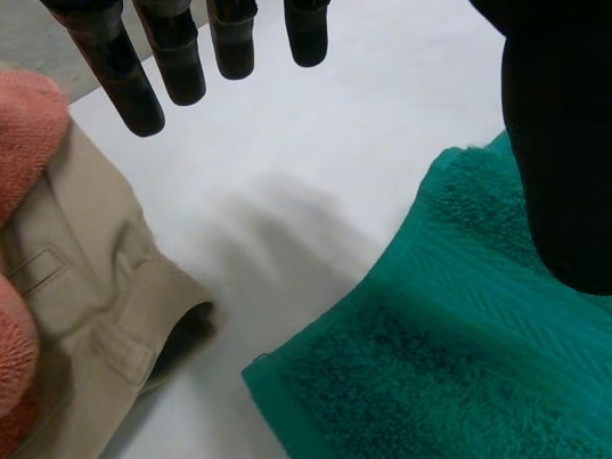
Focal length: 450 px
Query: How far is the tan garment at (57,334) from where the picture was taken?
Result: ~21.5 cm
